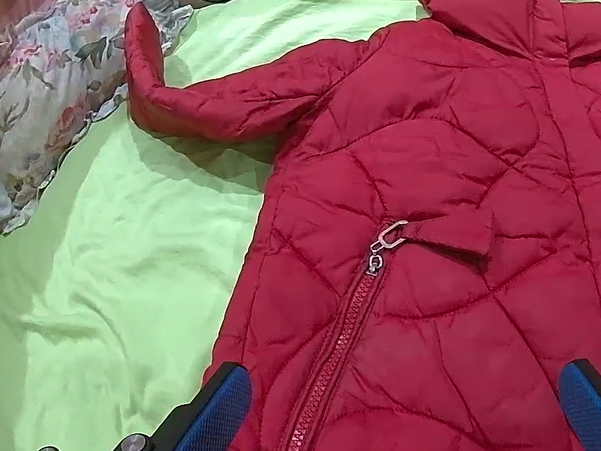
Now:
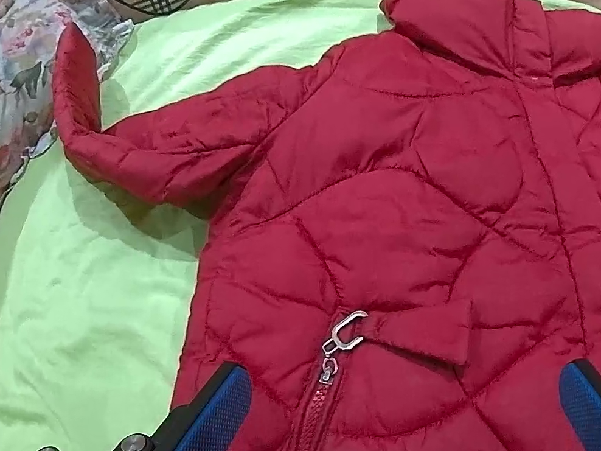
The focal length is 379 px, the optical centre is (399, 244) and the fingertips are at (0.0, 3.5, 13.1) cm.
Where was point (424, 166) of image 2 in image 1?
[456, 117]
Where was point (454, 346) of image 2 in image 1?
[479, 240]
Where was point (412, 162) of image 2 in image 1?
[446, 114]
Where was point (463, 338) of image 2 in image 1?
[487, 235]
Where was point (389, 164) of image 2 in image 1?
[427, 115]
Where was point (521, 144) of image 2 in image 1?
[538, 108]
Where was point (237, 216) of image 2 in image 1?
[302, 149]
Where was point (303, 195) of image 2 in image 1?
[357, 135]
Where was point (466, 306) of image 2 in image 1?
[489, 214]
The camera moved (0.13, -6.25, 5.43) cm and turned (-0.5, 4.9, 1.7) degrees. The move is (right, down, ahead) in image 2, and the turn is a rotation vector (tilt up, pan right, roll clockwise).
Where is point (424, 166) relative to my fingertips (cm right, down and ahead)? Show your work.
Match in image 1: (456, 117)
Lens distortion: too large to triangulate
Estimated depth ≈ 27.9 cm
Right of the camera = (x − centre x) × depth ÷ focal length = (424 − 399) × 27.9 ÷ 379 = 1.8 cm
Down from the camera = (y − centre y) × depth ÷ focal length = (166 − 244) × 27.9 ÷ 379 = -5.7 cm
From the fingertips = (right, down, depth) − fingertips = (1.8, -5.7, 27.9) − (0.0, 3.5, 13.1) = (1.8, -9.2, 14.8) cm
Is that point where the fingertips would close? no
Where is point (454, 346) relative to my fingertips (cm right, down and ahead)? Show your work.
Match in image 1: (479, 240)
Lens distortion: small
With the camera's turn undone = (479, 240) rotated by (0.5, -4.9, -1.7) degrees = (445, 235)
Parallax in y = 235 − 346 = -111 px
Pixels from centre = 235 − 244 = -9 px
Depth = (focal length × move down − pixels from centre × move ahead) ÷ parallax = (379 × (-6.25) − (-9) × 5.43) ÷ (-111) = (-2368.75 − (-48.87)) ÷ (-111) = -2319.88 ÷ (-111) = 20.9 cm
Right of the camera ≈ 3.1 cm
Down from the camera ≈ 5.8 cm
From the fingertips = (right, down, depth) − fingertips = (3.1, 5.8, 20.9) − (0.0, 3.5, 13.1) = (3.1, 2.3, 7.8) cm
Is that point where the fingertips would close? no
